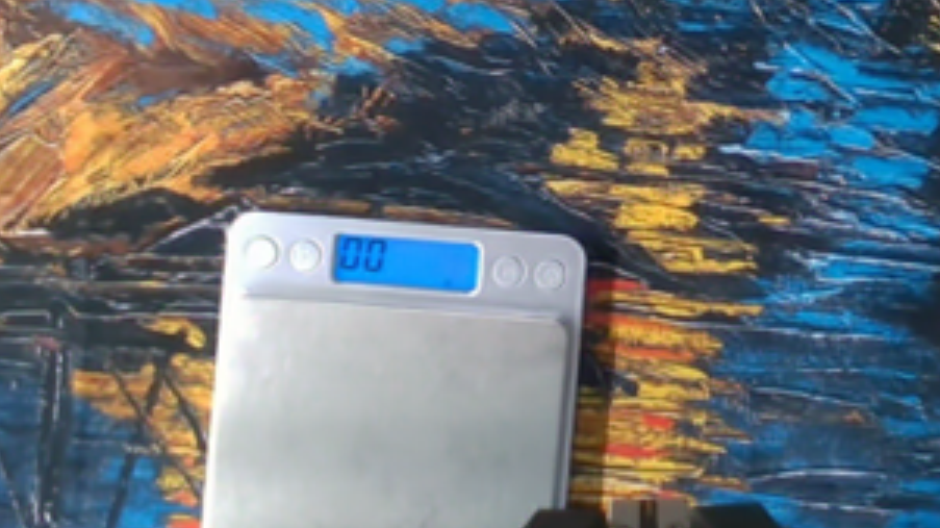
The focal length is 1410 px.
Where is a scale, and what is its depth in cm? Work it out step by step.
Location: (391, 429)
Endpoints: (214, 412), (569, 440)
Span in the image = √((569 − 214)² + (440 − 412)²) = 356 px
Real span ≈ 10.3 cm
Depth = focal length × real span ÷ span in the image = 1410 × 10.3 ÷ 356 = 40.8 cm
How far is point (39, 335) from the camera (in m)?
0.423
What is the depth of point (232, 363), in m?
0.409
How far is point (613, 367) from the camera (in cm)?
42.2
